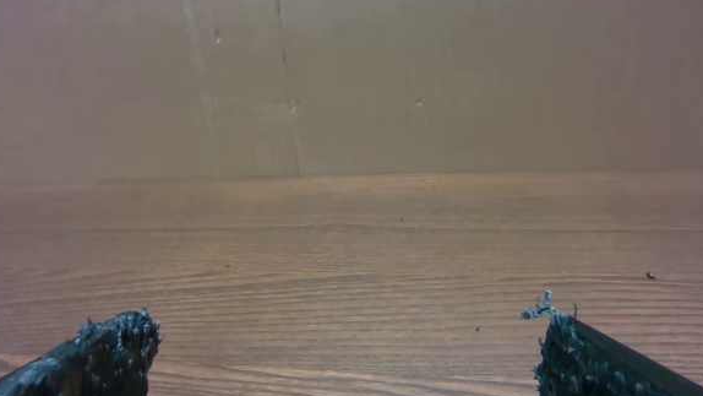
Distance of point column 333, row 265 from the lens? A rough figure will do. Depth: 43 cm.
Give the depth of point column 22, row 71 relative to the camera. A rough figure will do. The camera is 64 cm from point column 22, row 71.
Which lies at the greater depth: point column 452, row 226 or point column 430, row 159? Point column 430, row 159.
